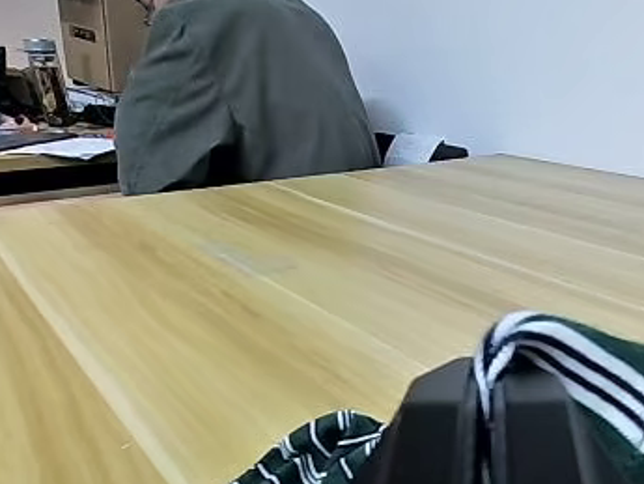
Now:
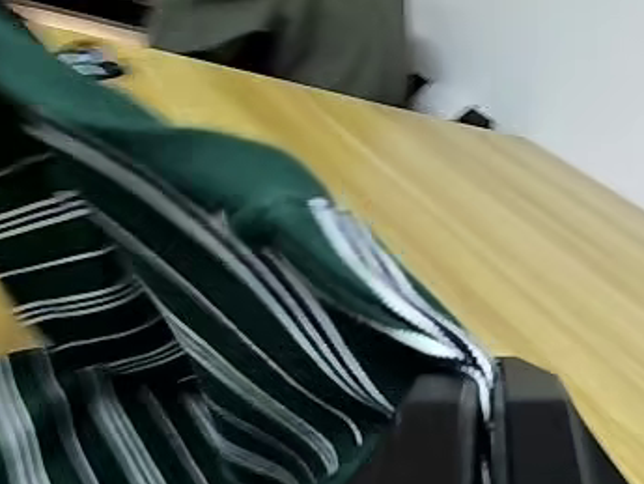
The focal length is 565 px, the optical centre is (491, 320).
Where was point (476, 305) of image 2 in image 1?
hidden
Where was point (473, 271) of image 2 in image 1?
[515, 290]
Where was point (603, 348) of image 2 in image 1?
out of view
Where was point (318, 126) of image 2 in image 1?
[312, 211]
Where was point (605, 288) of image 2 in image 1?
out of view
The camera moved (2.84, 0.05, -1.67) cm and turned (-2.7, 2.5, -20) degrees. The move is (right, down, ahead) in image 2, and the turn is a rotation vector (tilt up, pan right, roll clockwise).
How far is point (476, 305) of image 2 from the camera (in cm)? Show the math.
In image 1: hidden, so can't triangulate
Depth by eye ≈ 46.0 cm
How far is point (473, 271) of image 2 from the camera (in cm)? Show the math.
In image 1: (515, 290)
Lens distortion: small
With the camera's turn undone = (515, 290) rotated by (2.7, -2.5, 20) degrees = (504, 270)
Shift in x = 504 - 473 = 31 px
Pixels from centre = 504 - 491 = 13 px
Depth = (focal length × move right - pixels from centre × move ahead) / shift = (565 × 2.84 - 13 × (-1.67)) / 31 = (1604.6 - (-21.71)) / 31 = 1626.31 / 31 = 52.5 cm
